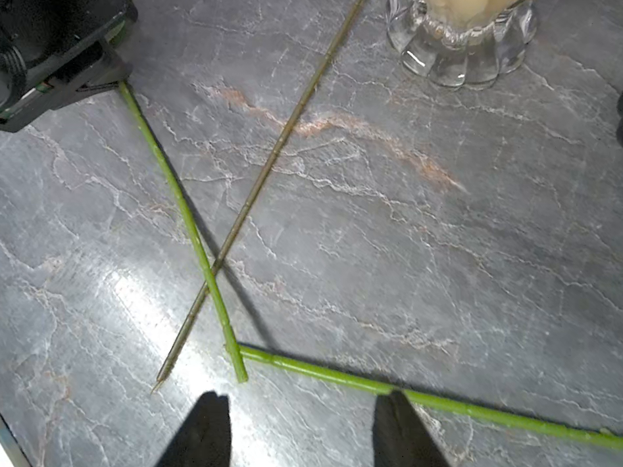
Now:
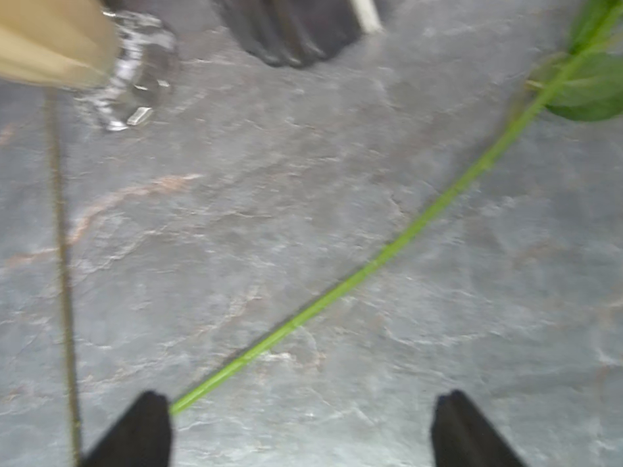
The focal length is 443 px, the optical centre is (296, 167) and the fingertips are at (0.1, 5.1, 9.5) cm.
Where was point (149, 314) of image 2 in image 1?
[331, 264]
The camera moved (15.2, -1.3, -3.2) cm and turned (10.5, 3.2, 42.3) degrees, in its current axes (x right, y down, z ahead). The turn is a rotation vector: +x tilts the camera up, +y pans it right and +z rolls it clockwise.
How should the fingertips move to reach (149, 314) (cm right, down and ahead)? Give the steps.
Same point in image 1: (331, 264)
Lens distortion: small
With the camera's turn undone = (331, 264) rotated by (-10.5, -3.2, -42.3) degrees = (397, 302)
Parallax in x = 397 - 149 = 248 px
Pixels from centre = 397 - 296 = 101 px
Depth = (focal length * move right - pixels from centre * move ahead) / parallax = (443 * 15.2 - 101 * (-3.2)) / 248 = (6733.6 - (-323.2)) / 248 = 7056.8 / 248 = 28.5 cm
Right of the camera: about -9.5 cm
Down from the camera: about 8.8 cm
From the fingertips = (right, down, depth) - fingertips = (-9.5, 8.8, 28.5) - (0.1, 5.1, 9.5) = (-9.6, 3.7, 19.0) cm
Is that point where the fingertips would close? no
